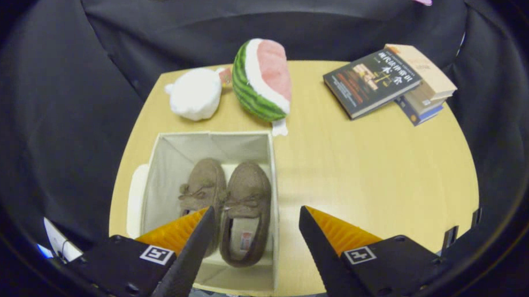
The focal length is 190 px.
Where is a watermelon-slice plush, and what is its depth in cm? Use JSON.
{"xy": [261, 80], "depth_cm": 39.7}
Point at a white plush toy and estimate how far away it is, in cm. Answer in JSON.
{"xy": [195, 90], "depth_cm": 42.5}
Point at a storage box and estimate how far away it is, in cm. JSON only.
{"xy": [182, 149], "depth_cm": 31.2}
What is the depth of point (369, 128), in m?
0.448
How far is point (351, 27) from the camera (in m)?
0.569
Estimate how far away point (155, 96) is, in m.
0.580
